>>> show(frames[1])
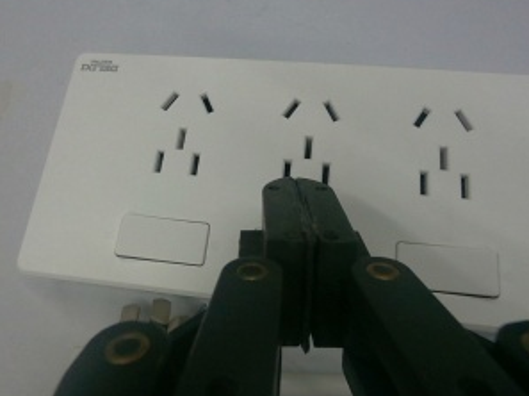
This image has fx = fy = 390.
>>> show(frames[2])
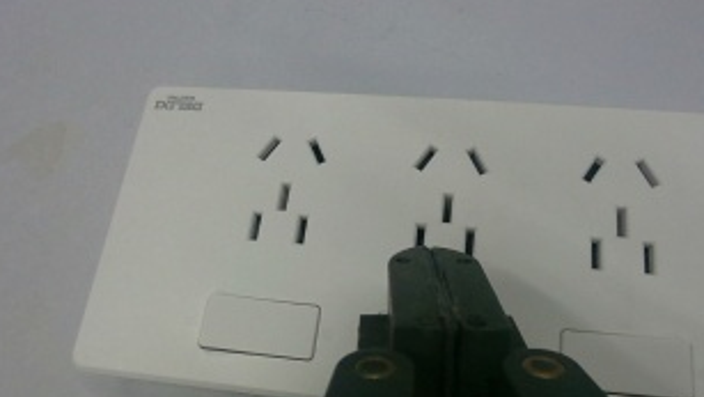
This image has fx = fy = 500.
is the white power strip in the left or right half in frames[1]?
right
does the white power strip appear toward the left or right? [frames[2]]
right
